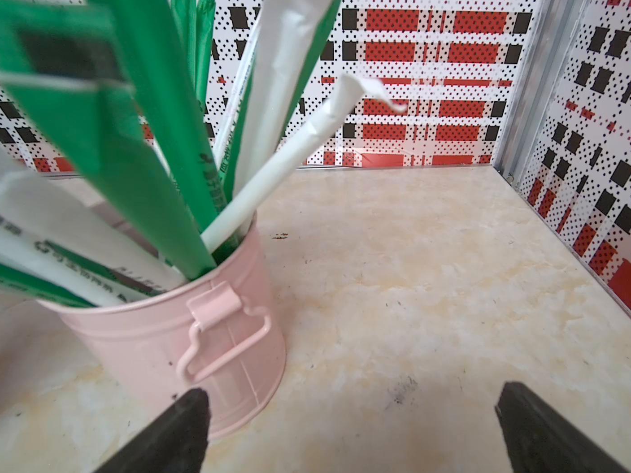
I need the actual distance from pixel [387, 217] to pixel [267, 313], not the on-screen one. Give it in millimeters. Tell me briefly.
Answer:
Straight-line distance, pixel [387, 217] to pixel [267, 313]: 220 millimetres.
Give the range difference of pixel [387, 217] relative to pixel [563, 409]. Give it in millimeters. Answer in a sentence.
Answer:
Along the optical axis, pixel [387, 217] lies beyond pixel [563, 409] by 172 millimetres.
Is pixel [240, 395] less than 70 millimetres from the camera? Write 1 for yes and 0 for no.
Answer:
0
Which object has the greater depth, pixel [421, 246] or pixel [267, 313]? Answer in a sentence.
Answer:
Depth comparison of pixel [421, 246] and pixel [267, 313]: the farther is pixel [421, 246].
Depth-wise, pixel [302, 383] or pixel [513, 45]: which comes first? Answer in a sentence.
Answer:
Looking at pixel [302, 383] and pixel [513, 45], the camera sits closer to pixel [302, 383].
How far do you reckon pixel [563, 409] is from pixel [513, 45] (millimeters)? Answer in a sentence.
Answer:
The 3D distance between pixel [563, 409] and pixel [513, 45] comes to 414 millimetres.
